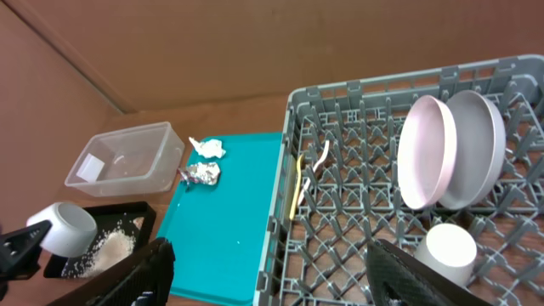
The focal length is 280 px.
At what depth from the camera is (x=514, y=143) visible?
0.508 metres

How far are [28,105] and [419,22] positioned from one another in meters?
1.123

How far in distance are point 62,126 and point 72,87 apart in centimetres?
15.0

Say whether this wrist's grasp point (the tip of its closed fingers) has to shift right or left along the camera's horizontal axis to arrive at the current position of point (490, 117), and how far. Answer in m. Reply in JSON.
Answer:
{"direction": "right", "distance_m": 0.296}

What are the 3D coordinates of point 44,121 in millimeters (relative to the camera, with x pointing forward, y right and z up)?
(903, -744, 98)

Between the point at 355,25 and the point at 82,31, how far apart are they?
2.574 feet

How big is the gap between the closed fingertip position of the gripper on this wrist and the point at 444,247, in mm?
364

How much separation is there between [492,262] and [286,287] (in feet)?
1.032

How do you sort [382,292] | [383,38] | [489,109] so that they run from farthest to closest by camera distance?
[383,38] → [489,109] → [382,292]

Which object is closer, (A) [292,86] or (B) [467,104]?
(B) [467,104]

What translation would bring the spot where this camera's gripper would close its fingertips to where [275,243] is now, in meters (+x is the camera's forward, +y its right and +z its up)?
(0.402, 0.012, -0.131)

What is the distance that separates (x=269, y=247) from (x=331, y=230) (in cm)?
13.8

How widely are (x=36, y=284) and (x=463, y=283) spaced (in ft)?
3.187

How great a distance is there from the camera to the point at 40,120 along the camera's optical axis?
89.2cm

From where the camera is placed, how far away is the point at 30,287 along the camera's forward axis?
72.7cm

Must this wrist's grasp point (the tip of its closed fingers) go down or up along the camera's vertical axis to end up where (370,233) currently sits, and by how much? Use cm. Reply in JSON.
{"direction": "down", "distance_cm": 11.2}

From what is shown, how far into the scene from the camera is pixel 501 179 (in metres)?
0.477

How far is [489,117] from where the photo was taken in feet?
1.212

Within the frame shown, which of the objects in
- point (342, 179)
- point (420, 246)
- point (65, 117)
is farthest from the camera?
point (65, 117)

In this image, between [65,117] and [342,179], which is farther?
[65,117]

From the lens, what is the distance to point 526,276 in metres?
0.391

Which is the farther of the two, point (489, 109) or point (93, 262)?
point (93, 262)

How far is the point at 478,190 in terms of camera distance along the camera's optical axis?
36.1 cm

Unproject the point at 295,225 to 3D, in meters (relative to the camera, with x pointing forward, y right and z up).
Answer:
(0.567, 0.053, -0.152)

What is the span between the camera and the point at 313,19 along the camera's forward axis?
0.630 m

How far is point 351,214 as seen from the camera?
54.3 centimetres

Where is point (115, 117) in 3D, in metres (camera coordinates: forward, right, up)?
(1.109, -0.624, 0.137)
